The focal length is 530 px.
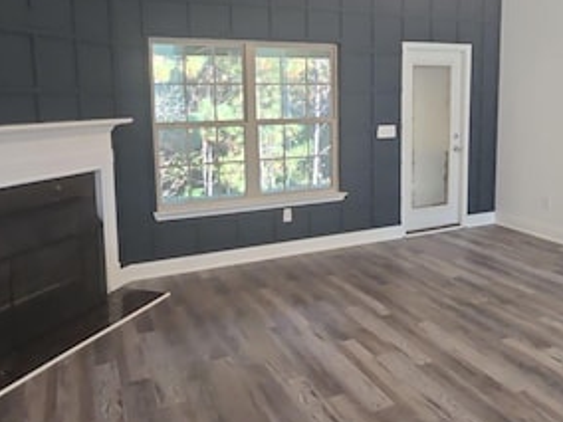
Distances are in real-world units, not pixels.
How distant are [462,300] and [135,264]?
2.59m

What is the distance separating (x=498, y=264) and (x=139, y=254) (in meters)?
3.03

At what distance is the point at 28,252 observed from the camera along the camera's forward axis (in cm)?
354

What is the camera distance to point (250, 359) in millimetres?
3178

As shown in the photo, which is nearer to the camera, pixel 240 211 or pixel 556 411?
pixel 556 411

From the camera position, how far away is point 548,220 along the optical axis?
5.21 m

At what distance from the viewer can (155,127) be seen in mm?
4468

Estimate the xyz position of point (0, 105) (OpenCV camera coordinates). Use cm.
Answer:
(-166, -65, 341)

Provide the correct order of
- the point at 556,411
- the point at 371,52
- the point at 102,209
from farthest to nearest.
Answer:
the point at 371,52 > the point at 102,209 > the point at 556,411

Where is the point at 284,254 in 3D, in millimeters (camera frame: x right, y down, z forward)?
(62, 383, 5035)

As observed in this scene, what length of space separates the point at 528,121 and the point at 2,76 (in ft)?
15.3

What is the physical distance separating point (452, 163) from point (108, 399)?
4094 millimetres

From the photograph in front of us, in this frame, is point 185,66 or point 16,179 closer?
point 16,179

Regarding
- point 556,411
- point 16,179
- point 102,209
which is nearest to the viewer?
point 556,411

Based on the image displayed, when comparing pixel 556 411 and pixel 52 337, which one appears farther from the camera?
pixel 52 337

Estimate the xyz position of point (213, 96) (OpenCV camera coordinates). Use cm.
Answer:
(-56, -100, 462)

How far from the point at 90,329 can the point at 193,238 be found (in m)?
1.27

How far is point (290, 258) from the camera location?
4.99m

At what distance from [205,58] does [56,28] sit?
1.19 m

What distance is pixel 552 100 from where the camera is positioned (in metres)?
4.98

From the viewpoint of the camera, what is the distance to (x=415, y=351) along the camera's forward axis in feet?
10.3

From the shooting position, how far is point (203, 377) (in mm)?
3012

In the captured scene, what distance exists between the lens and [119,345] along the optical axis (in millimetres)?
3445
